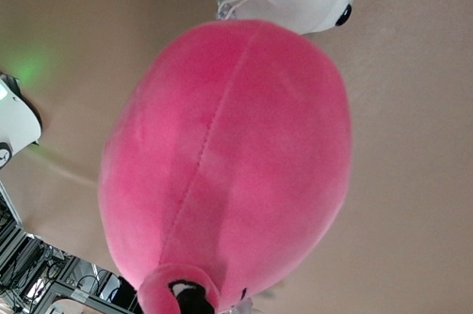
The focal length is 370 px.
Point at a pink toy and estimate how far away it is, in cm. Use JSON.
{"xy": [223, 180], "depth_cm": 14.7}
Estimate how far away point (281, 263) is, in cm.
16.2
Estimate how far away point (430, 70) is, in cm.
39.8
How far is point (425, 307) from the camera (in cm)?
75.0
